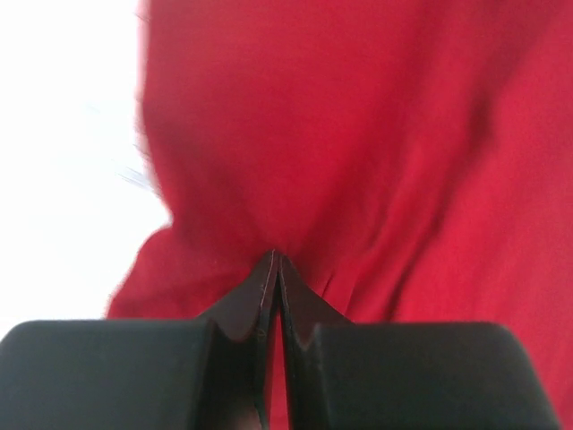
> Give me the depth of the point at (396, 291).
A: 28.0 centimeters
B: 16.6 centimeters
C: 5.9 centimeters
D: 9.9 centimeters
B
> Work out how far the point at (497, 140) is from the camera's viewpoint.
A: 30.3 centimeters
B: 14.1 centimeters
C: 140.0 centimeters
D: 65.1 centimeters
B
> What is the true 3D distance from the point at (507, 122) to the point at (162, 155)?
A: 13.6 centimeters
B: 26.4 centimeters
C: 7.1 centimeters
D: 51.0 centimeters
A
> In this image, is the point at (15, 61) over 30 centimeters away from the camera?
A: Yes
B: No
B
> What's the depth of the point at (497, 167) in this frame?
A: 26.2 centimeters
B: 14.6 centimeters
B
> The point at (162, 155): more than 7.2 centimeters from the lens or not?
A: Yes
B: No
A
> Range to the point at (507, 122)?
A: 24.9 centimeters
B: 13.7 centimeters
B
